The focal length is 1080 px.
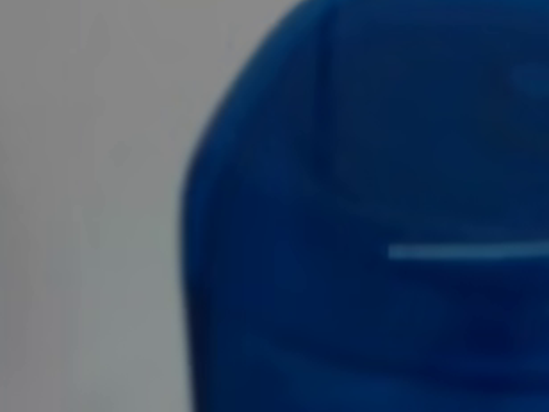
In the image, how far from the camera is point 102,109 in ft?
0.653

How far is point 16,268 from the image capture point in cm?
21.0

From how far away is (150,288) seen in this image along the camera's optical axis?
0.750 ft

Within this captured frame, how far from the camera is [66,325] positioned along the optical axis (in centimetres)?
22.3

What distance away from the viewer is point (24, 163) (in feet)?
0.649

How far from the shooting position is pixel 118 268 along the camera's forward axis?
222 millimetres

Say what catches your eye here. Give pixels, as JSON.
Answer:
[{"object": "blue cap", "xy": [442, 298]}]

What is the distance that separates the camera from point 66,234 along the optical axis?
8.31 inches

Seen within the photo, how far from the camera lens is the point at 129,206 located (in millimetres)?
215

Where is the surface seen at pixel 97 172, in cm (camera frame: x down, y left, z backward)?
(-0.6, 3.3, -20.7)
